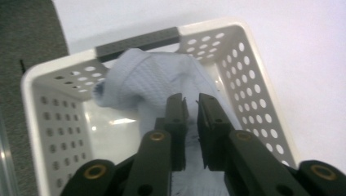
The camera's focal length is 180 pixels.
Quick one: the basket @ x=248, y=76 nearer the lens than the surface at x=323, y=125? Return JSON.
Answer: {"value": true}
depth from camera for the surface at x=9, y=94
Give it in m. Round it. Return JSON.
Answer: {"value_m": 0.84}
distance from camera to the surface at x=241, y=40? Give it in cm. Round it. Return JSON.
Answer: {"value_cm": 17}
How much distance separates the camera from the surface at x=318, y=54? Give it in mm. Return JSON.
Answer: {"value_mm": 258}
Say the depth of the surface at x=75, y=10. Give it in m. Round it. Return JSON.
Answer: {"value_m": 0.25}
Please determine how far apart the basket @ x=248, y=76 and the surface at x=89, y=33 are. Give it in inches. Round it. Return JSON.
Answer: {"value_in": 8}
